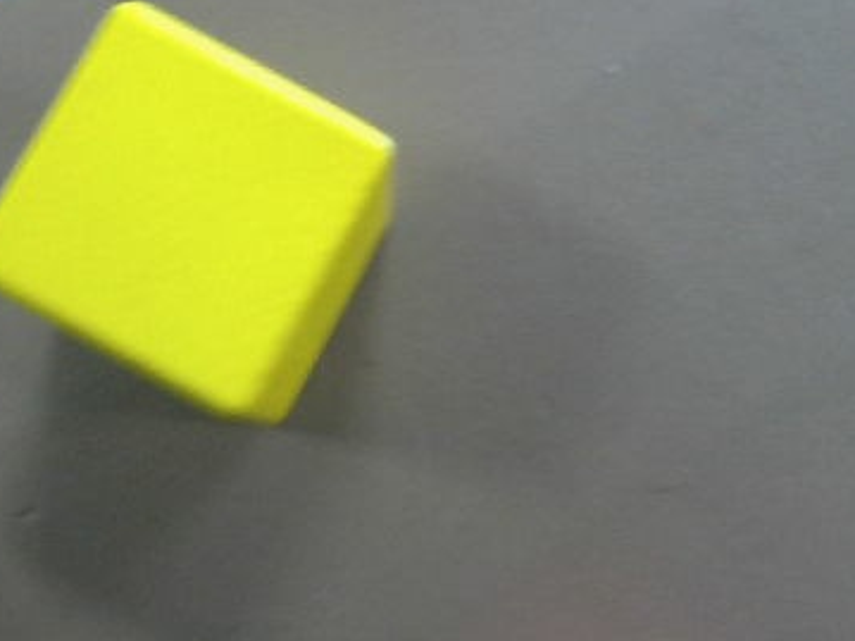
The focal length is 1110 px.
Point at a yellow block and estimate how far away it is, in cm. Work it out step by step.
Pixel: (191, 213)
Edge pixels: (114, 354), (273, 72)
Size in the image = √((273 − 114)² + (354 − 72)²) = 324 px
True size ≈ 5.0 cm
Depth = focal length × true size ÷ size in the image = 1110 × 5.0 ÷ 324 = 17.1 cm
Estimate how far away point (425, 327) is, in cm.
22.1
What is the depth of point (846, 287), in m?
0.23
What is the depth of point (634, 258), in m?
0.22
